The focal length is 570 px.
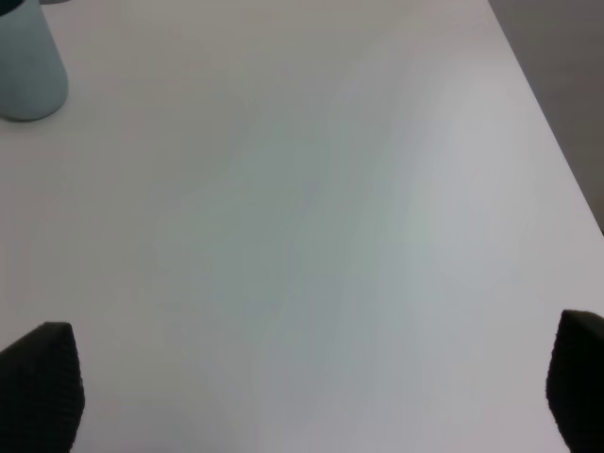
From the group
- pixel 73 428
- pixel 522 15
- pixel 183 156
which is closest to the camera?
pixel 73 428

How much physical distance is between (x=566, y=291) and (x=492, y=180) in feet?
0.37

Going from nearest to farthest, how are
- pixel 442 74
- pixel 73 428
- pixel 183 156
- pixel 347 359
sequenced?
pixel 73 428
pixel 347 359
pixel 183 156
pixel 442 74

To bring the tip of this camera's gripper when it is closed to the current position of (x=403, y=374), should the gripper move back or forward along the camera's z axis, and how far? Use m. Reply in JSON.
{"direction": "forward", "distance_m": 0.252}

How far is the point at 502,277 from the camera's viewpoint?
0.42 metres

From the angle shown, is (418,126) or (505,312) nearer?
(505,312)

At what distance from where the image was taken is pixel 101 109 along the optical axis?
507 millimetres

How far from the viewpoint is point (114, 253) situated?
0.41m

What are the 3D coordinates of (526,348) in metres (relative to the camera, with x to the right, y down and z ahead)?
(0.149, 0.082, 0.390)

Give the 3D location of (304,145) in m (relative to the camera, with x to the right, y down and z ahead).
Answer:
(0.000, -0.070, 0.497)

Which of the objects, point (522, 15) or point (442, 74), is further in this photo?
point (522, 15)

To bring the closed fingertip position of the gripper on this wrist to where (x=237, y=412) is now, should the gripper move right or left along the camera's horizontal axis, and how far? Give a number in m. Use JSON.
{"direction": "left", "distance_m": 0.043}

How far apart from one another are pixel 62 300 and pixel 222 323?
0.353 feet

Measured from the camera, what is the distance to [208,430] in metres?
0.34

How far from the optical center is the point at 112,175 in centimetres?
46.0

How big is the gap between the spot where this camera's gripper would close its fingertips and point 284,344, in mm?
264

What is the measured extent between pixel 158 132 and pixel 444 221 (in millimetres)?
251

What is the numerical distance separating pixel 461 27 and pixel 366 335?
15.62 inches

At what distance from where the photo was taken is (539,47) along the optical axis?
81.9 cm

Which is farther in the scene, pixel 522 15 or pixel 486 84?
pixel 522 15

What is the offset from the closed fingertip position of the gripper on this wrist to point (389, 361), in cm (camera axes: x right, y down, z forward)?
(5.3, 5.8, 25.7)

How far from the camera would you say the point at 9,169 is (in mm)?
457

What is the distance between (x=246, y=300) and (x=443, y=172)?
0.679 ft

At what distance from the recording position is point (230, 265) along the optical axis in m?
0.41

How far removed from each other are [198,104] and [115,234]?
157 millimetres

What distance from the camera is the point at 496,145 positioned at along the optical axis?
20.25 inches

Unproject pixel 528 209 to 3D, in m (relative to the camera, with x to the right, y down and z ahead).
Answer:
(0.181, -0.014, 0.469)
